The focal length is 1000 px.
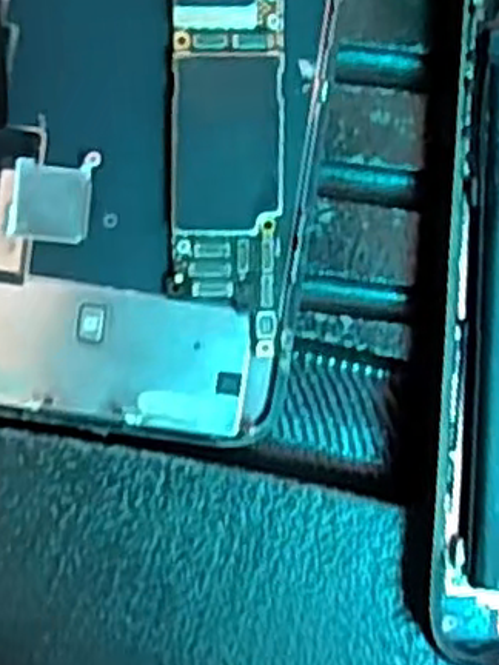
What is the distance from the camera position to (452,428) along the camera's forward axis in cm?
18.6

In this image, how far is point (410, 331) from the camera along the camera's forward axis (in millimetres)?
192

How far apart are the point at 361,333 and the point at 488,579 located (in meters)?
0.050

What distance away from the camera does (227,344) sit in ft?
0.613

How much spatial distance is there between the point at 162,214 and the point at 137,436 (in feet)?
0.137

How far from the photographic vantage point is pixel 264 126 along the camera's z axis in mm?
179

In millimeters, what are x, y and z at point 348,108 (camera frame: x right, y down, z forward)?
(18, -42, 187)

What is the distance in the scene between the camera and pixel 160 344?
18.5 cm

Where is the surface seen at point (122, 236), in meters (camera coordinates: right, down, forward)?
(-0.024, -0.018, 0.183)

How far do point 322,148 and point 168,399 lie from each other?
0.180 ft

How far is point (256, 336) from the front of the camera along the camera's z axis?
18.6 cm

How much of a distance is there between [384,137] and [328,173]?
0.012m

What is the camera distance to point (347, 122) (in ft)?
0.614

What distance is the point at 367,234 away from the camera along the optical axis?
190 mm

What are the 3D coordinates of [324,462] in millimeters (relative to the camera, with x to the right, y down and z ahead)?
(14, 25, 193)

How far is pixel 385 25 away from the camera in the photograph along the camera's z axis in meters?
0.187

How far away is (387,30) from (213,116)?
3.7cm

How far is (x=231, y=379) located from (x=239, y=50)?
0.060 metres
